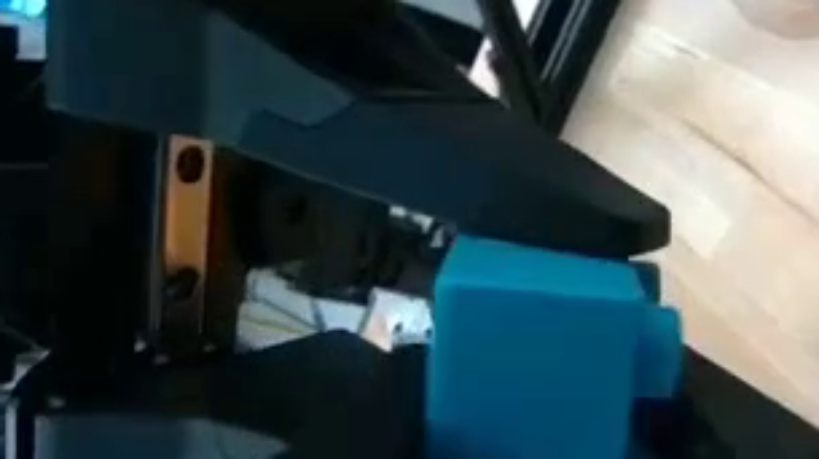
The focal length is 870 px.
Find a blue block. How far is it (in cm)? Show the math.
Pixel: (557, 336)
Edges: (427, 404), (630, 427)
Apparent size = sqrt((630 - 427)^2 + (427 - 404)^2) = 204 px
Physical size ≈ 1.9 cm
Distance from the camera = focal length * physical size / apparent size = 870 * 1.9 / 204 = 8.1 cm
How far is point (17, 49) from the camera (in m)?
0.132
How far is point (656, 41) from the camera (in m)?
0.519
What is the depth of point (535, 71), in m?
0.576
